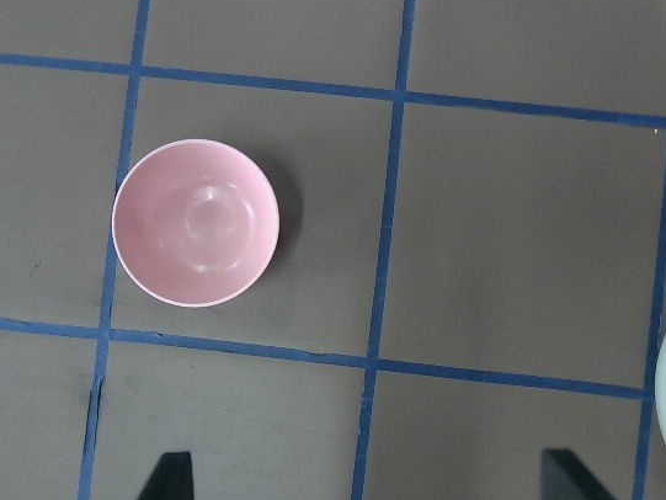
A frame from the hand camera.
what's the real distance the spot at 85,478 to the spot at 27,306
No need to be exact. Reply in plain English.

A string stretched from the spot at 85,478 to the spot at 27,306 would measure 16 centimetres.

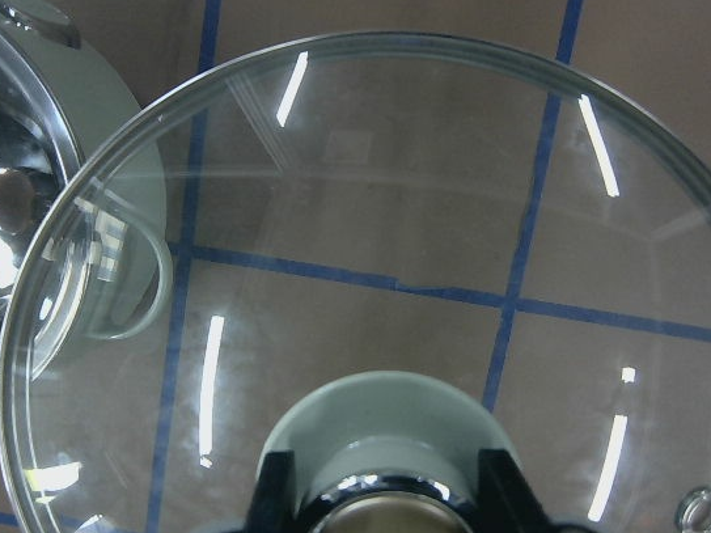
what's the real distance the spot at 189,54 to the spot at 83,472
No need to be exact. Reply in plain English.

A string stretched from the spot at 189,54 to the spot at 83,472 would measure 29 centimetres.

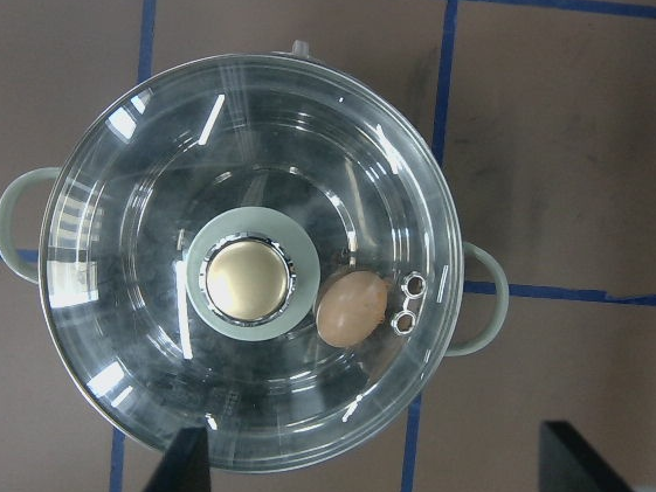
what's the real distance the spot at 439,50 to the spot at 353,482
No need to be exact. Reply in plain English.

A string stretched from the spot at 439,50 to the spot at 353,482 would measure 36 centimetres.

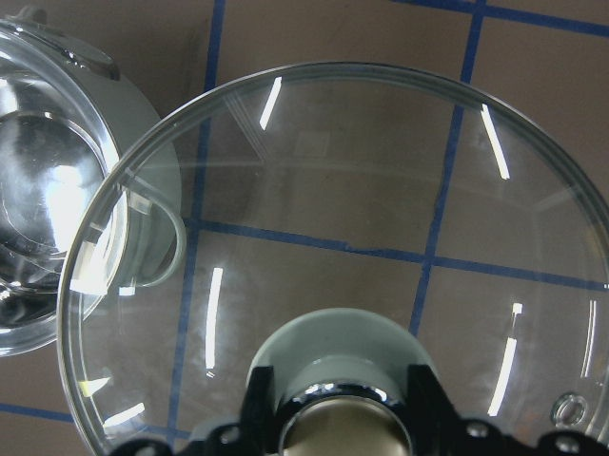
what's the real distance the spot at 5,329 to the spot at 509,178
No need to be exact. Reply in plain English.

A string stretched from the spot at 5,329 to the spot at 509,178 would measure 36 centimetres.

